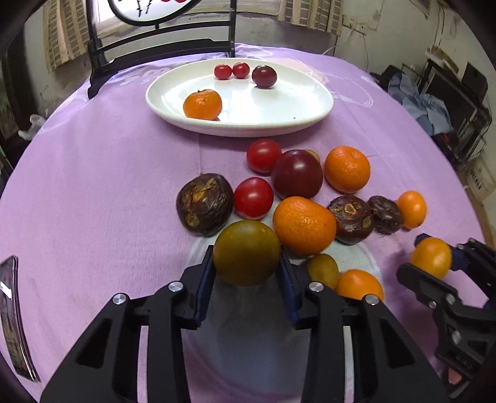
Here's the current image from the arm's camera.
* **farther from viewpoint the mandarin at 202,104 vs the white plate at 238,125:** mandarin
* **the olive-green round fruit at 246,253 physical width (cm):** 4
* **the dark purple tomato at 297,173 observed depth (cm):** 13
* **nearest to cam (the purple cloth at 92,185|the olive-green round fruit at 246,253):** olive-green round fruit
